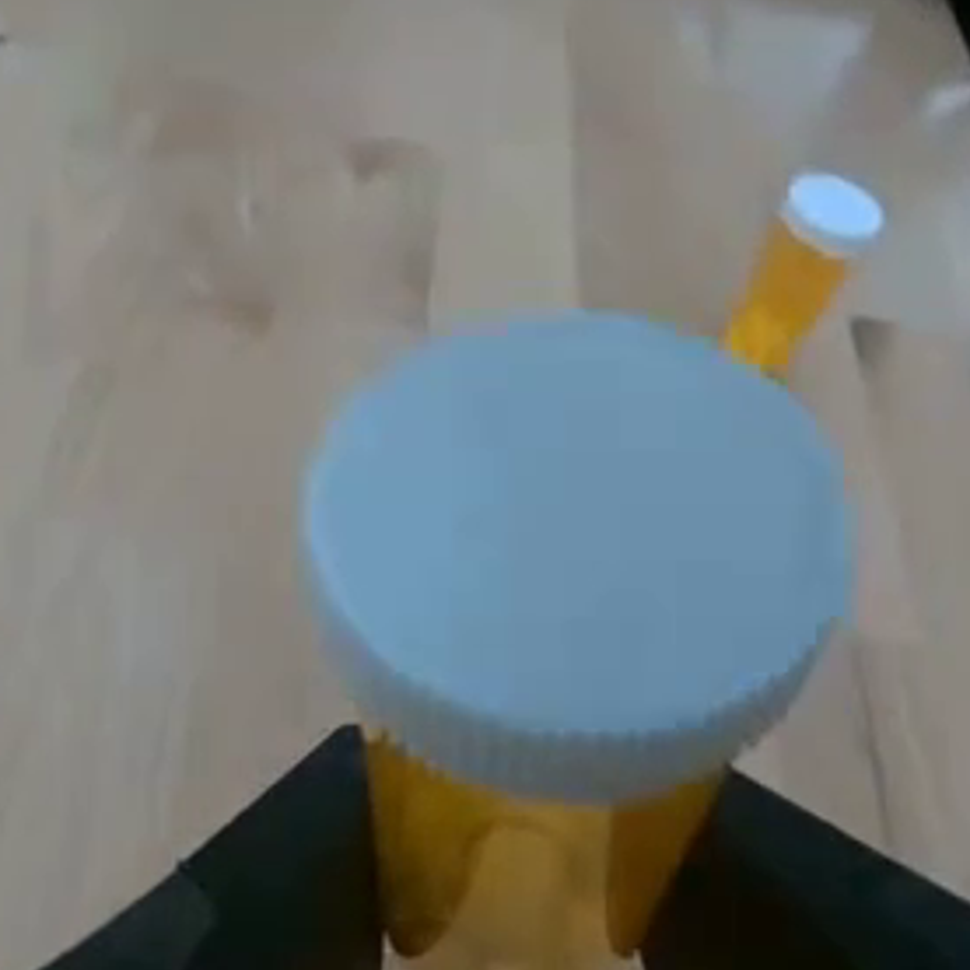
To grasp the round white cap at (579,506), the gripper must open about 2.5cm.
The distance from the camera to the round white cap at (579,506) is 5.4cm.
